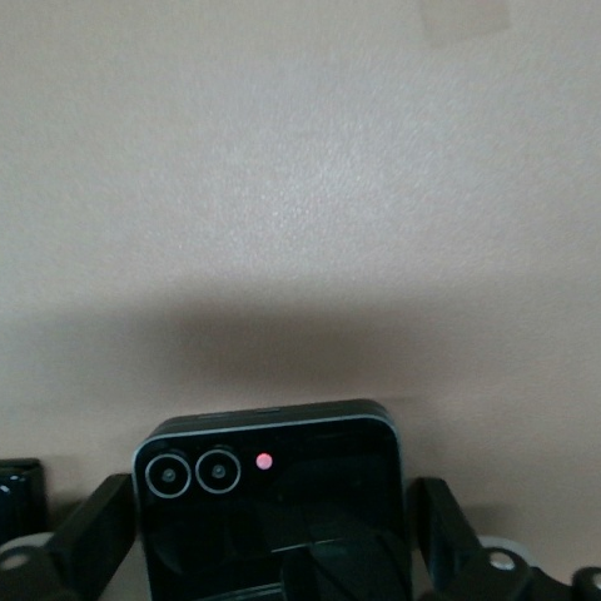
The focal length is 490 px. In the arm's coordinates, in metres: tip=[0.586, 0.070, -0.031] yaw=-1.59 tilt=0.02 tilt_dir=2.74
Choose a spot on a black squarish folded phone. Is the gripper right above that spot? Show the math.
Black squarish folded phone: pixel (268, 470)
Spot straight below the gripper: (277, 489)
Error right in the picture ≈ 0.001 m
Error up in the picture ≈ 0.024 m
Picture right, in the arm's axes = (cos(yaw), sin(yaw)) = (cos(-1.59), sin(-1.59)) = (-0.019, -1.000)
Picture up, in the arm's axes = (-sin(yaw), cos(yaw)) = (1.000, -0.019)
Move = error right × picture right + error up × picture up = 0.001 × (-0.019, -1.000) + 0.024 × (1.000, -0.019) = (0.024, -0.001) m
New position = tip + move = (0.586, 0.070) + (0.024, -0.001) = (0.610, 0.069) m
Distance to move = √(0.024² + (-0.001)²) = 0.024 m
Lined up (within 0.02 m)? 0.024 ≥ 0.02, so no
